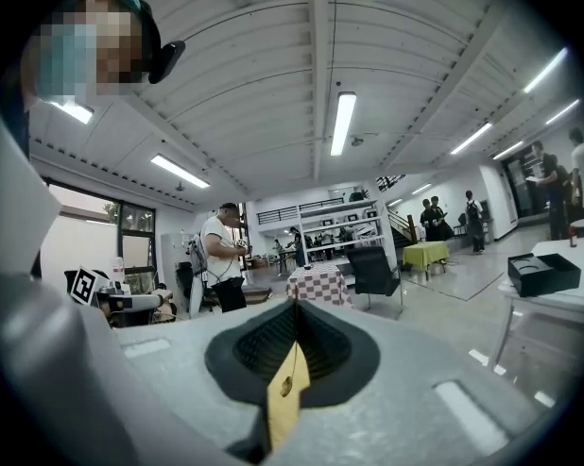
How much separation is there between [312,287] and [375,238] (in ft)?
6.748

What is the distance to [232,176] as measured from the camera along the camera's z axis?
319.7 centimetres

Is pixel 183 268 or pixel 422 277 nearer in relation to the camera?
pixel 422 277

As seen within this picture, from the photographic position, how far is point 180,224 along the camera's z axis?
152.41 inches

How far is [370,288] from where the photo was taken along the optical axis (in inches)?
61.14

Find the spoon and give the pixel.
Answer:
(285,385)

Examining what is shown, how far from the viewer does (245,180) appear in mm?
3511

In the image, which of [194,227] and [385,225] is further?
[194,227]

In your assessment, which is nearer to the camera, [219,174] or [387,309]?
[387,309]

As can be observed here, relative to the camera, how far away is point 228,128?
1.792 meters

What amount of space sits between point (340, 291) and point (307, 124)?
8.181 feet

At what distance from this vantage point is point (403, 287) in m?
2.293

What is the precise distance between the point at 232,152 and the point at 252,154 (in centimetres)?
39.0

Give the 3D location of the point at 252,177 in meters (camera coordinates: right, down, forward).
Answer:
(-0.999, -1.404, 3.433)

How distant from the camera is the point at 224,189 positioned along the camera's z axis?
12.248ft

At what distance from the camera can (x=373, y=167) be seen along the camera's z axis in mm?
3585

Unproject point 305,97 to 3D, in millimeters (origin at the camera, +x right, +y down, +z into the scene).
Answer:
(181, -1811, 1473)

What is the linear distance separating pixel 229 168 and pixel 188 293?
307.9cm
